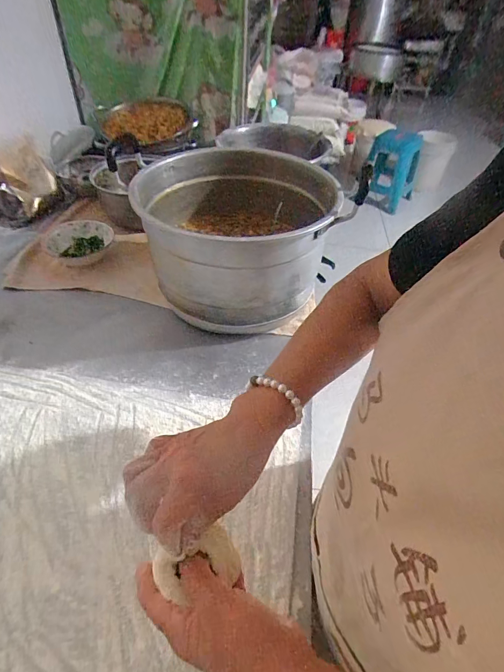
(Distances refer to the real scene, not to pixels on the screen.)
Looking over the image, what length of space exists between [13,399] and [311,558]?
1.583 feet

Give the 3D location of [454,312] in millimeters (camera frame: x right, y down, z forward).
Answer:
(122, -14, 228)

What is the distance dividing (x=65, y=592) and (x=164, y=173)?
666mm

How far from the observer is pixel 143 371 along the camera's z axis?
2.083ft

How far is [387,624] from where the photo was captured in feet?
0.775

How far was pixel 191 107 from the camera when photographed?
107.1 centimetres

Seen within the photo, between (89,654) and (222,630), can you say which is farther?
(89,654)

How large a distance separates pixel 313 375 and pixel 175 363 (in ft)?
1.143

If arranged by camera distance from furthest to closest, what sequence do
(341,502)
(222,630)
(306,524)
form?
(306,524)
(341,502)
(222,630)

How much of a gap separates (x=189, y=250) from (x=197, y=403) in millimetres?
232

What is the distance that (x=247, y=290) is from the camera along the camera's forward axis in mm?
610

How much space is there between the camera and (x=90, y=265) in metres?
0.791

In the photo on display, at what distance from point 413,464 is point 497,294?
0.102 meters

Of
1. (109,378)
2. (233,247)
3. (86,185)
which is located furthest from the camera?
(86,185)

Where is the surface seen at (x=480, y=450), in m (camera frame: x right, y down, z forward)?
(0.104, 0.052, 0.172)

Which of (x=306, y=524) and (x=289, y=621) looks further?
(x=306, y=524)

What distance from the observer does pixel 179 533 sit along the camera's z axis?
27.8 centimetres

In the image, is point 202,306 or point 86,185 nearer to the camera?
point 202,306

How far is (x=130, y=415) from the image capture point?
567mm

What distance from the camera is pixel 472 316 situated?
212 mm

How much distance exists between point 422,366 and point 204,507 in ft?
0.606

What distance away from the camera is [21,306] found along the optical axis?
73.1 centimetres

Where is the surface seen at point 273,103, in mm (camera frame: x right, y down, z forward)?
(111, -1196, 1951)
